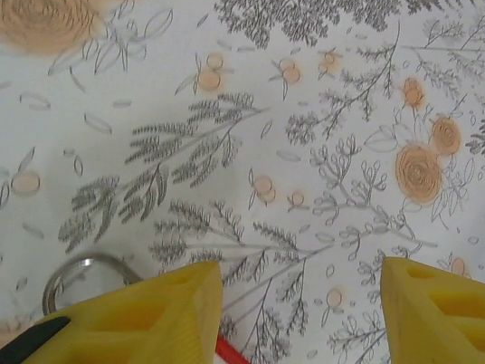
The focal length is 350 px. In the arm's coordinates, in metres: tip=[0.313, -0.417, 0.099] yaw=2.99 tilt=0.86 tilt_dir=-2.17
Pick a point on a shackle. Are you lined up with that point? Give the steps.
Shackle: pixel (82, 278)
Spot straight below the gripper: (222, 268)
Error right in the image ~ -0.055 m
Error up in the image ~ -0.002 m
Image right, in the arm's axes = (cos(yaw), sin(yaw)) = (cos(2.99), sin(2.99)) = (-0.989, 0.151)
Image up, in the arm's axes = (-sin(yaw), cos(yaw)) = (-0.151, -0.989)
Move = error right * image right + error up * image up = -0.055 * (-0.989, 0.151) + (-0.002) * (-0.151, -0.989) = (0.055, -0.006) m
Target = tip + move = (0.313, -0.417) + (0.055, -0.006) = (0.368, -0.423) m
Distance to move = sqrt(0.055**2 + (-0.006)**2) = 0.055 m
Lined up (within 0.02 m)? 0.055 >= 0.02, so no
